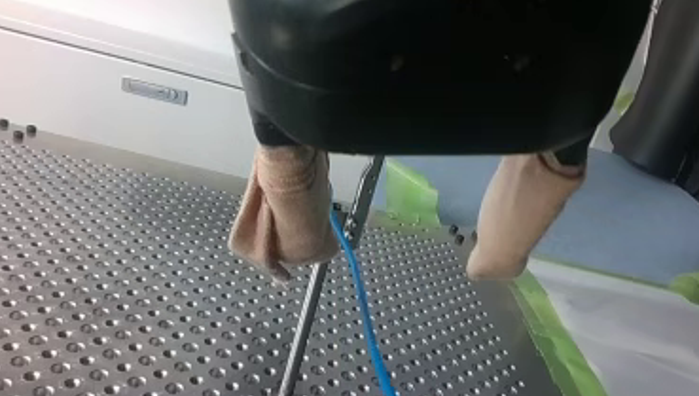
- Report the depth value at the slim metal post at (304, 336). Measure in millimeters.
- About 309 millimetres
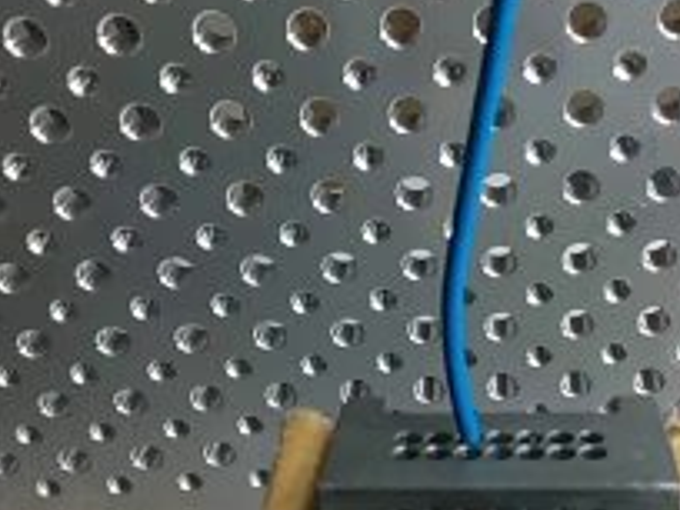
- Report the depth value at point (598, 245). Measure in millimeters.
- About 241 millimetres
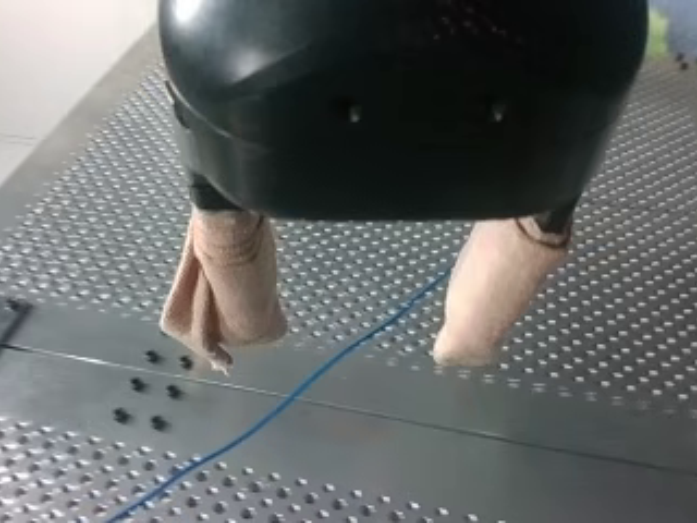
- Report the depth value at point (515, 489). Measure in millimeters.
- About 443 millimetres
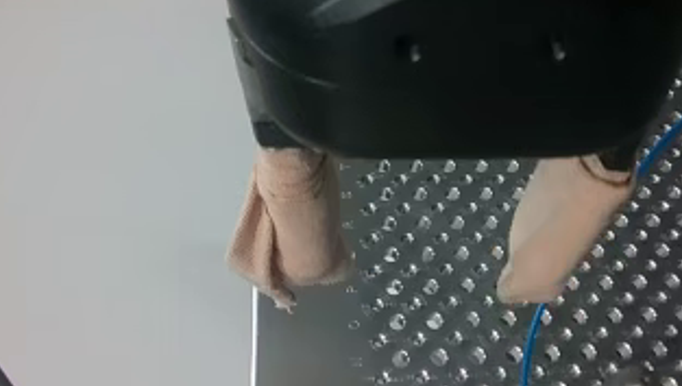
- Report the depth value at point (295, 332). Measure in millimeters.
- About 341 millimetres
